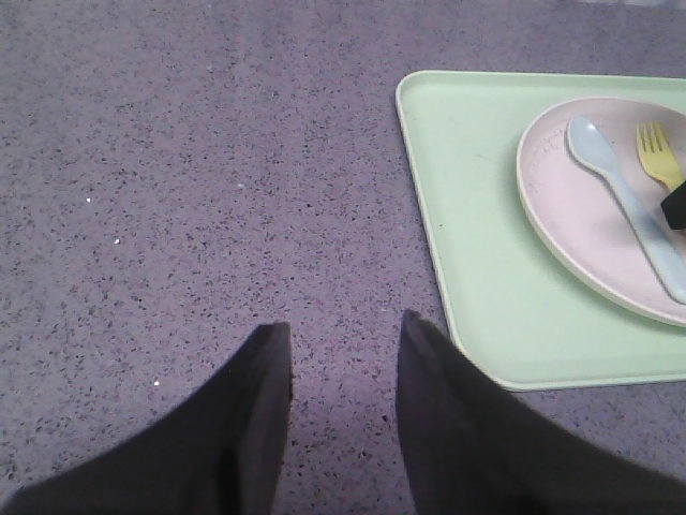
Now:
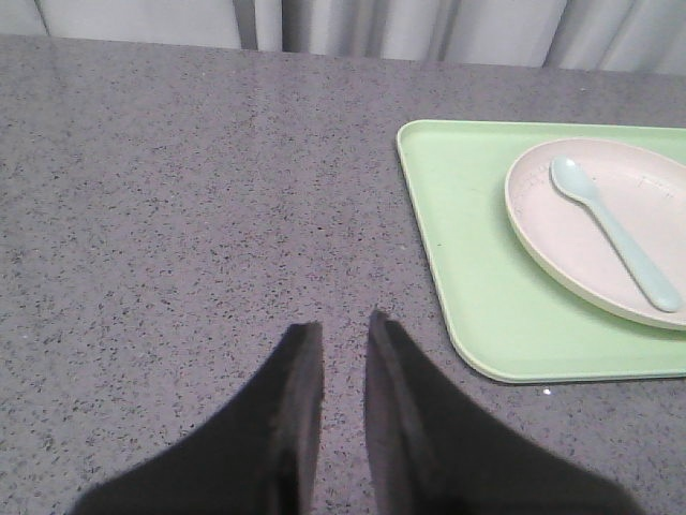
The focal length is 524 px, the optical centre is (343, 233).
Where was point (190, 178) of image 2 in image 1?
[161, 144]
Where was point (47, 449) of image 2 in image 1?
[10, 477]
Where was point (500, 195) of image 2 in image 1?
[509, 165]
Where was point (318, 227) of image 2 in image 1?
[307, 205]
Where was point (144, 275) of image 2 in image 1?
[111, 266]
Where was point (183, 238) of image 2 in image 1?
[155, 220]
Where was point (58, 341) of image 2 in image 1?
[17, 348]
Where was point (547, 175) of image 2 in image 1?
[562, 140]
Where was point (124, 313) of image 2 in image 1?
[91, 313]
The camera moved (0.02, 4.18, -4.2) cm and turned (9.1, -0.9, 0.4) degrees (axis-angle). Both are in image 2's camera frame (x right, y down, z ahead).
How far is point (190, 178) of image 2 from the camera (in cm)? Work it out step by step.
In image 1: (161, 144)
Lens distortion: small
With the camera's turn undone = (161, 144) rotated by (-9.1, 0.9, -0.4) degrees = (172, 230)
Disparity in y = 230 − 178 = 52 px
Pixels from centre = 230 − 233 = -3 px
Depth = (focal length × move down − pixels from centre × move ahead) / disparity = (524 × 4.18 − (-3) × (-4.2)) / 52 = (2190.32 − 12.6) / 52 = 2177.72 / 52 = 41.9 cm
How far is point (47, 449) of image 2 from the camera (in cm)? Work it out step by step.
In image 1: (10, 477)
Lens distortion: small
With the camera's turn undone = (10, 477) rotated by (-9.1, 0.9, -0.4) degrees = (-7, 587)
Disparity in y = 587 − 449 = 138 px
Pixels from centre = 587 − 233 = 354 px
Depth = (focal length × move down − pixels from centre × move ahead) / disparity = (524 × 4.18 − 354 × (-4.2)) / 138 = (2190.32 − (-1486.8)) / 138 = 3677.12 / 138 = 26.6 cm
